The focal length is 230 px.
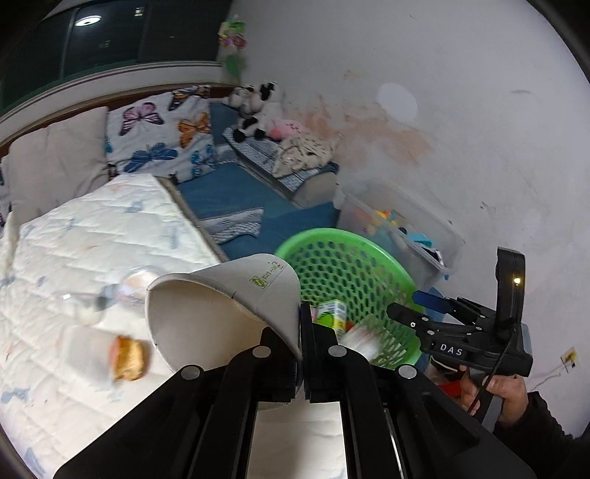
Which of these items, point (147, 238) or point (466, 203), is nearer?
point (147, 238)

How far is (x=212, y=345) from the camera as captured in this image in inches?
5.12

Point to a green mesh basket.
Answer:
(350,243)

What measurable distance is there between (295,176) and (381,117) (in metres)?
0.458

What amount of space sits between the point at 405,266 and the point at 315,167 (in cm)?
56.0

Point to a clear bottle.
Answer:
(111, 295)

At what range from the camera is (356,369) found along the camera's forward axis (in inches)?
2.64

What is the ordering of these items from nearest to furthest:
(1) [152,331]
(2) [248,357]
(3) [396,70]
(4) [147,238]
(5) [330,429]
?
(2) [248,357] → (1) [152,331] → (5) [330,429] → (4) [147,238] → (3) [396,70]

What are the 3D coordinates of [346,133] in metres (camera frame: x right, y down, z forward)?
(0.242, -0.537, 0.928)

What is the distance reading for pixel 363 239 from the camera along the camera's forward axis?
0.413m

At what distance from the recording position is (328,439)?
167mm

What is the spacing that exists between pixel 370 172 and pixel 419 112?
352mm

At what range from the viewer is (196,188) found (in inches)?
38.42

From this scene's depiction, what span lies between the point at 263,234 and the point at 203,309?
694mm

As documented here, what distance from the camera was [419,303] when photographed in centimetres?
27.0

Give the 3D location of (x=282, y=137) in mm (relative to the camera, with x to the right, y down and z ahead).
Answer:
(-59, -563, 1031)

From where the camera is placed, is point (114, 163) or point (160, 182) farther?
point (114, 163)

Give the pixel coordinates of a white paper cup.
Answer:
(221,306)

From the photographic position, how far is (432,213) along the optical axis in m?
0.775

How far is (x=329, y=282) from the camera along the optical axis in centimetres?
47.8
